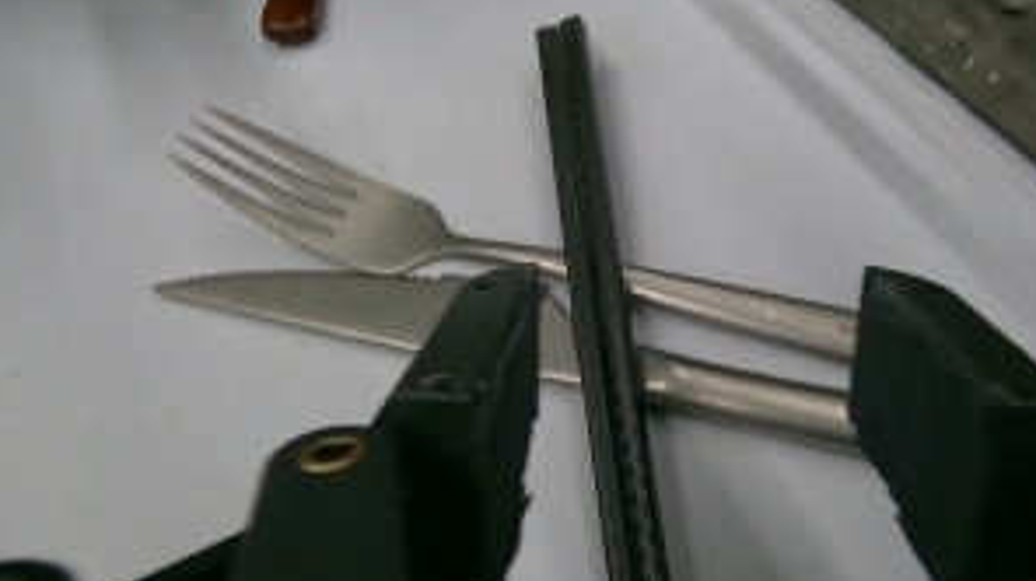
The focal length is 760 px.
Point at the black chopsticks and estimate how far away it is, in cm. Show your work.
Pixel: (600, 320)
Opposite edges: (580, 357), (636, 350)
Size in the image = √((636 - 580)² + (357 - 350)²) = 56 px
Real size ≈ 1.1 cm
Depth = focal length · real size / size in the image = 760 · 1.1 / 56 = 14.9 cm
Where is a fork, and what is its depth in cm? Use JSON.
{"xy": [407, 222], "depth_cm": 18.5}
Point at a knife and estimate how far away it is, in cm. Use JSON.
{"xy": [316, 306], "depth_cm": 17.3}
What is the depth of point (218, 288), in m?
0.180
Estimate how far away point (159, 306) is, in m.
0.182
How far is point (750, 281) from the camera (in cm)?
16.9
